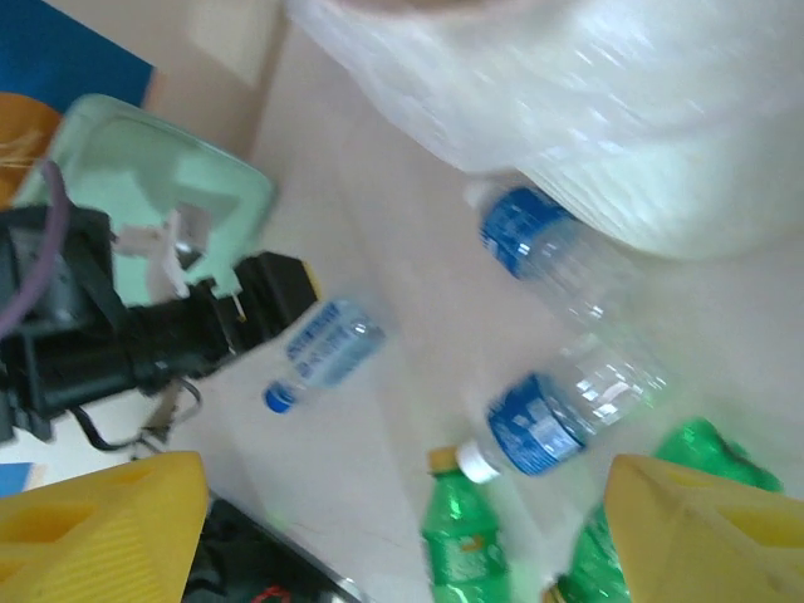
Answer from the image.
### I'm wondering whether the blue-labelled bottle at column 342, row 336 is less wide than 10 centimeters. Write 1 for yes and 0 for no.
1

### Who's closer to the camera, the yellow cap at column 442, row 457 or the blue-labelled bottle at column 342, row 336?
yellow cap

